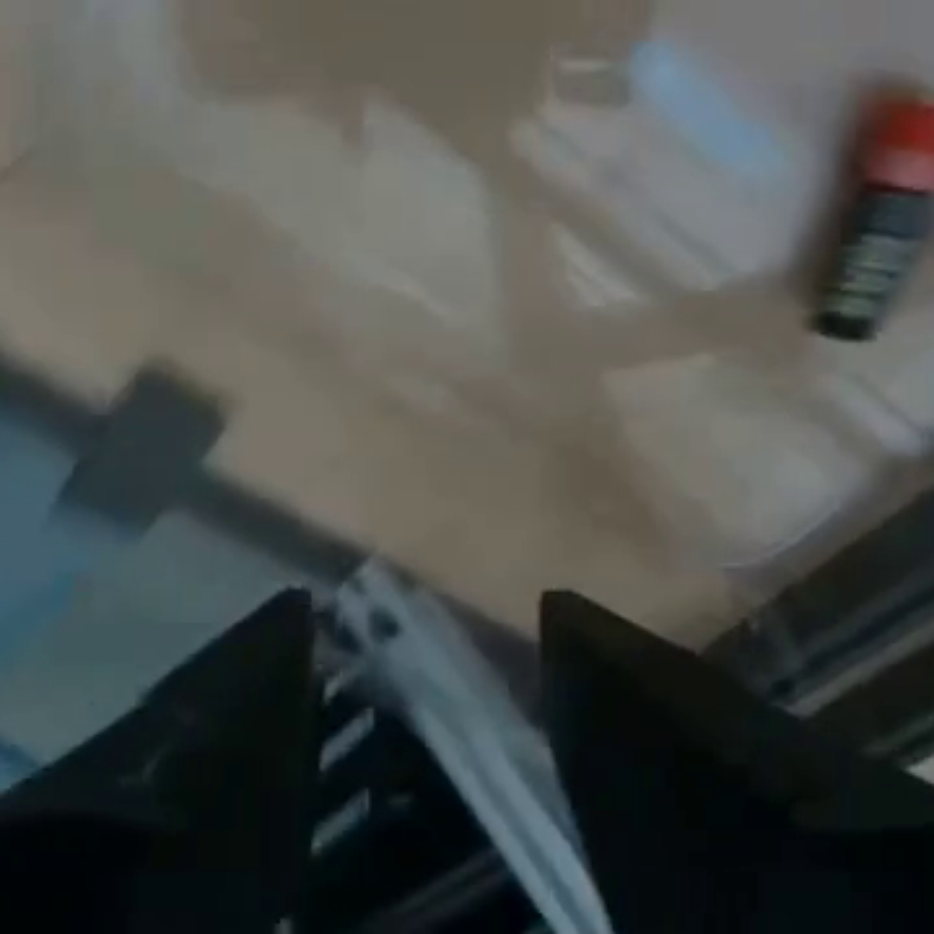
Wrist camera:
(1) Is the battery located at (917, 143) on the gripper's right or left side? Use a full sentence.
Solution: In the photo, the battery is found to the right of the gripper.
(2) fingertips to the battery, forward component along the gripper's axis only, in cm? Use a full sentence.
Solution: In the gripper's forward direction, the gap from the tips to the battery measures 7.9 cm.
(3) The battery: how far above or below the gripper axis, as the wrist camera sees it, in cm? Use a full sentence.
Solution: In the wrist view, the vertical jog that puts the tool tip in line with the battery is 5.9 cm up.
